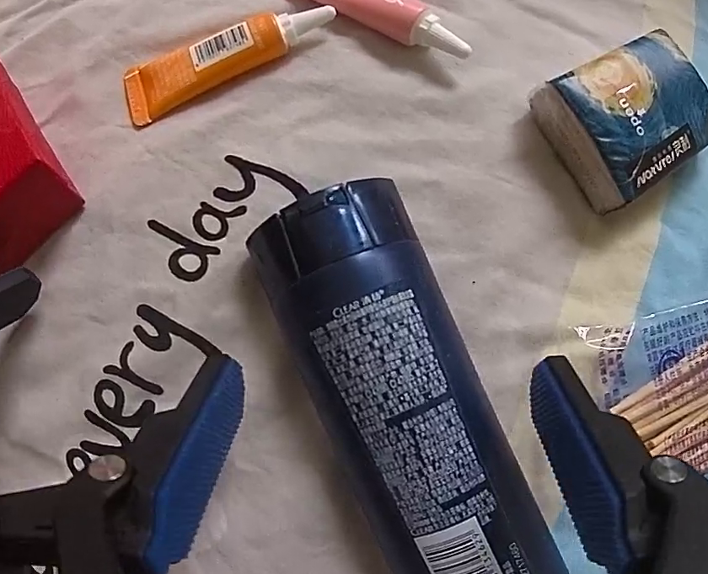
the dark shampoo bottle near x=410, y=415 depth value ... 11.3 cm
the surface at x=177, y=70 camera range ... 15.1 cm
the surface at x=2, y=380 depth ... 13.8 cm
